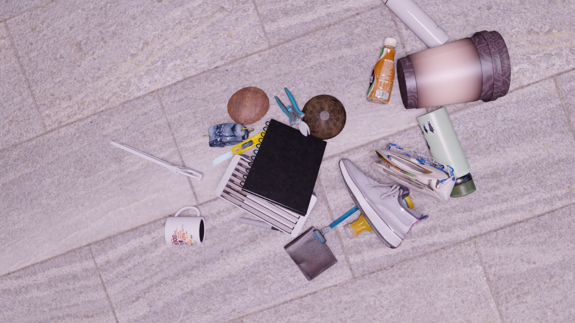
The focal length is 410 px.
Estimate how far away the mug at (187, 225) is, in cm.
110.5
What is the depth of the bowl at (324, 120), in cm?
107.9
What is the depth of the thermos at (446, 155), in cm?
105.9
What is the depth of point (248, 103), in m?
1.08
